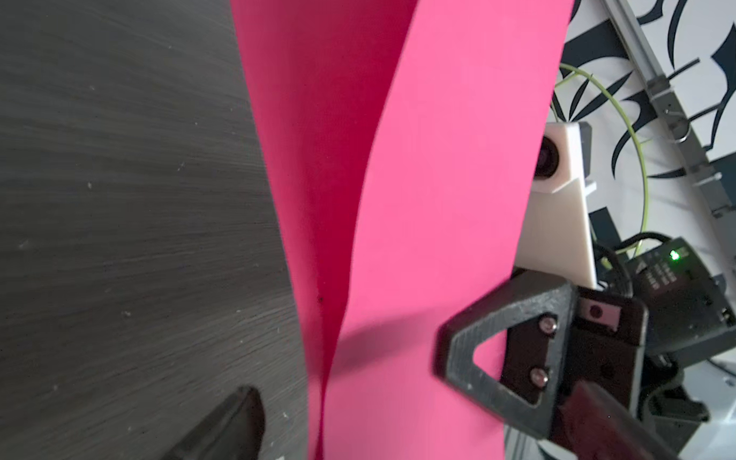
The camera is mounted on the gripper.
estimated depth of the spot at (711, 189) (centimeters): 54.0
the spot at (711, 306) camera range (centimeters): 17.5
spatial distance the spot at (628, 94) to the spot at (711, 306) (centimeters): 60.6
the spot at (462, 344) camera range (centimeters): 10.9
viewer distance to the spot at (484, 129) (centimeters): 8.8
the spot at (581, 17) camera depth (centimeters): 65.0
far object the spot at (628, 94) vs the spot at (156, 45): spot at (628, 94)
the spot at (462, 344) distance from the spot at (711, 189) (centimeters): 70.6
